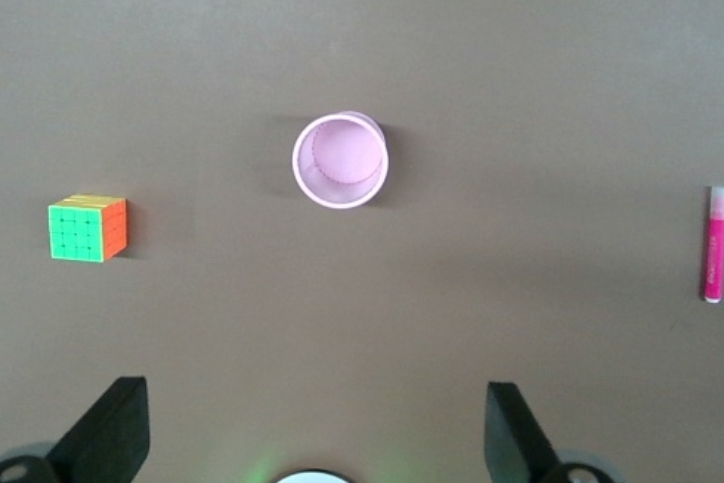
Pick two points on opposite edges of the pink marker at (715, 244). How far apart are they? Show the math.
Real size ≈ 12.9 cm
Edges: (712, 302), (720, 187)
Size in the image = √((720 - 712)² + (302 - 187)²) = 115 px
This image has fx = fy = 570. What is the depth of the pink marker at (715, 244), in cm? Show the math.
Distance from the camera = focal length × real size / size in the image = 570 × 12.9 / 115 = 63.9 cm
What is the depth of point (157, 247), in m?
0.673
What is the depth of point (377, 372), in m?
0.689
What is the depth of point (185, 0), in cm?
60.9
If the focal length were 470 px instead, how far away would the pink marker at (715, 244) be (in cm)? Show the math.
Distance from the camera = focal length × real size / size in the image = 470 × 12.9 / 115 = 52.7 cm
